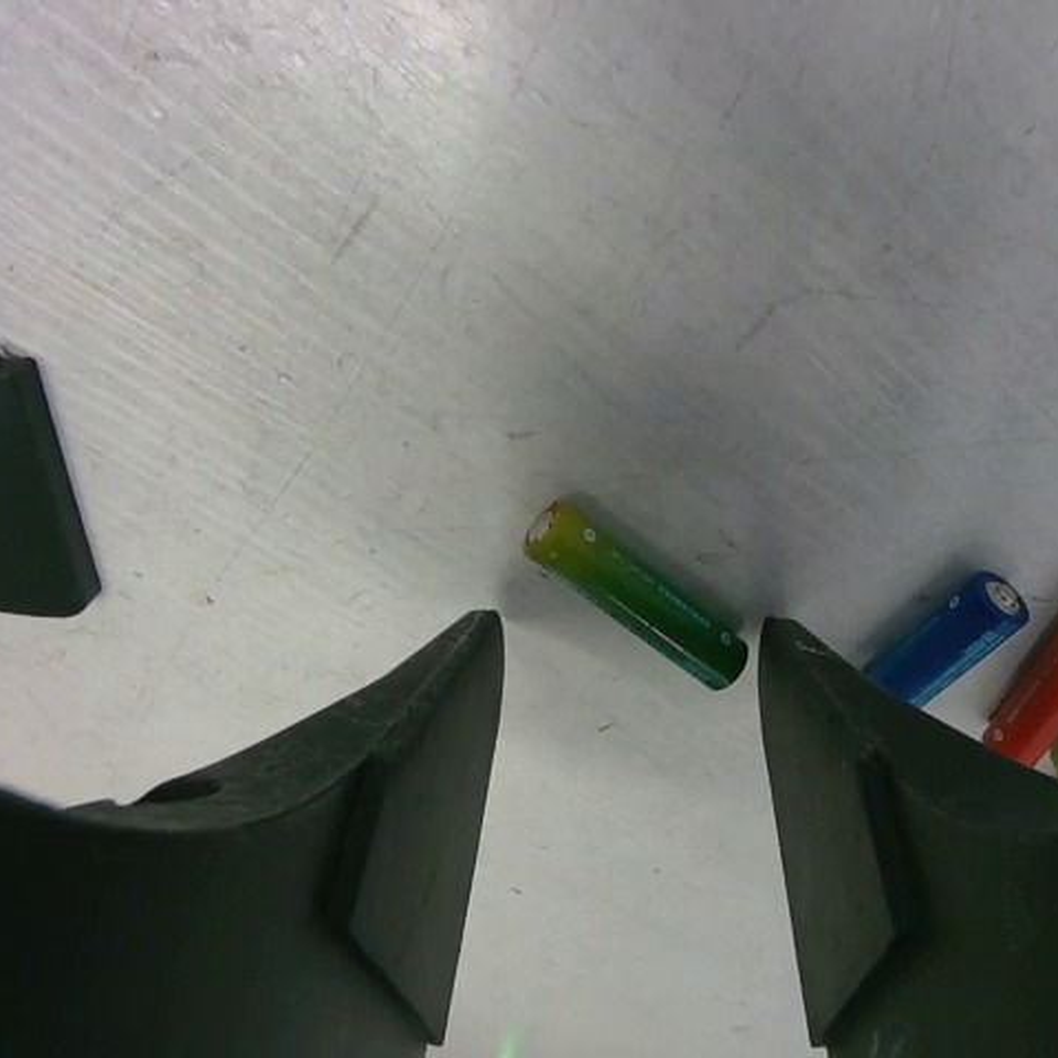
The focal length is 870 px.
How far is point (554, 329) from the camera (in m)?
0.116
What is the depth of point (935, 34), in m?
0.089
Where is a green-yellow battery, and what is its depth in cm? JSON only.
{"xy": [576, 549], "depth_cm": 13.4}
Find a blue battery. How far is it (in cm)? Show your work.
Pixel: (984, 616)
Opposite edges: (929, 618), (971, 669)
Span in pixels = √((971 - 929)² + (669 - 618)²) = 66 px
True span ≈ 1.0 cm
Distance from the camera = focal length × true span / span in pixels = 870 × 1.0 / 66 = 13.2 cm
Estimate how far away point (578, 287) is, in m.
0.112
